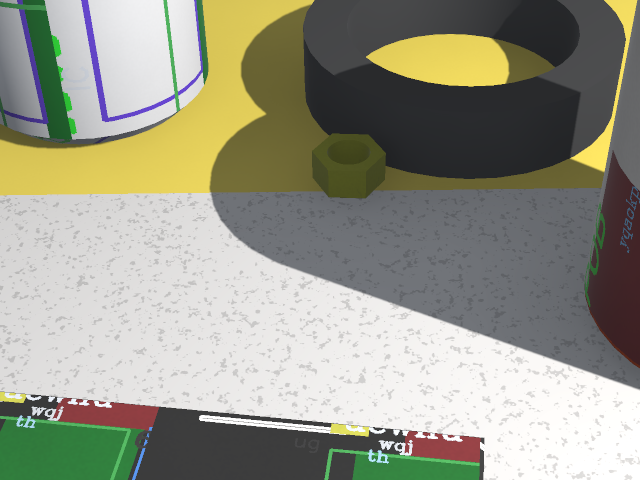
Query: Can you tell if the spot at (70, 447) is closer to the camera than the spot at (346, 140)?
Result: Yes.
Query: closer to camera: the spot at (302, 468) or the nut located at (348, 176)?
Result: spot at (302, 468)
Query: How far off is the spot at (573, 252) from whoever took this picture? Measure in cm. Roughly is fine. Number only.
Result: 30
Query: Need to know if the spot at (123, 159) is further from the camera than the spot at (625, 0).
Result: No.
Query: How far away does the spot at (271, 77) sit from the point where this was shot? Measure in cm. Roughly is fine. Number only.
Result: 37
